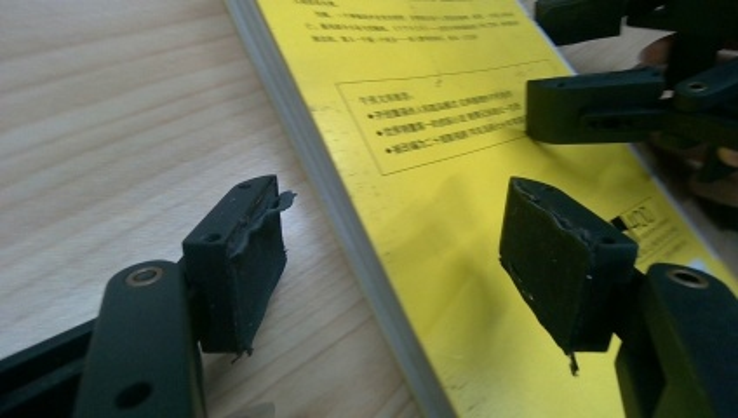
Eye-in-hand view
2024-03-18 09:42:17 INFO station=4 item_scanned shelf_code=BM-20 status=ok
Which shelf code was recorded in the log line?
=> BM-20
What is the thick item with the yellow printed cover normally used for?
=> Reading
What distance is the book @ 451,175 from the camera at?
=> 12.4cm.
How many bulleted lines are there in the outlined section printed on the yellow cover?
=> Three
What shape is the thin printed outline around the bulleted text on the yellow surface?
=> Rectangle
